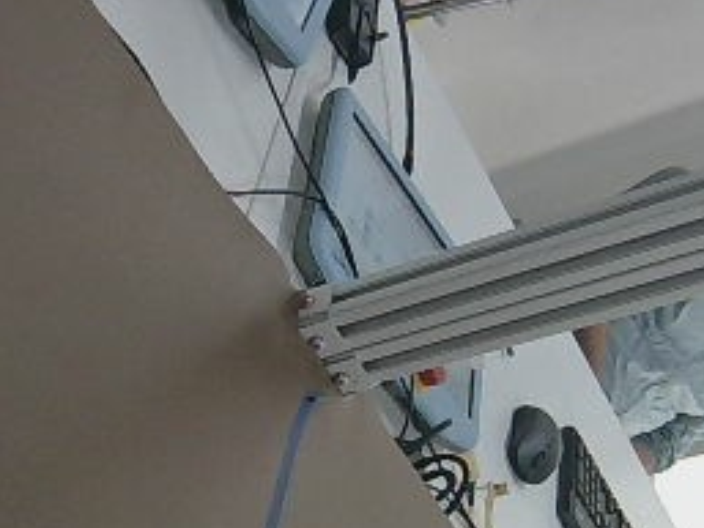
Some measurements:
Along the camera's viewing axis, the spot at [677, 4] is 275.7 cm out.
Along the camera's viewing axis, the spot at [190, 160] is 71.9 cm out.
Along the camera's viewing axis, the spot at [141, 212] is 65.8 cm out.
